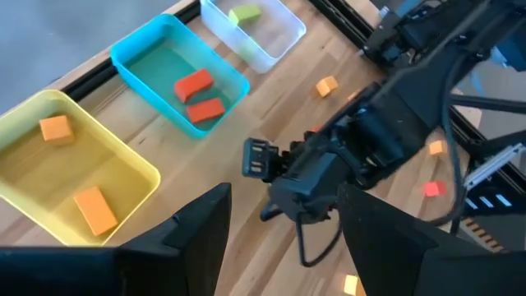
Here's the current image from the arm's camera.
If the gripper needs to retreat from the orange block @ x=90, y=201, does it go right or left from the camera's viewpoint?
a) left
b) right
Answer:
b
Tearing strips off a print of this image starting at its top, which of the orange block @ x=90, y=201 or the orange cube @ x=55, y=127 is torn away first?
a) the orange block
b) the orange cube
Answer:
b
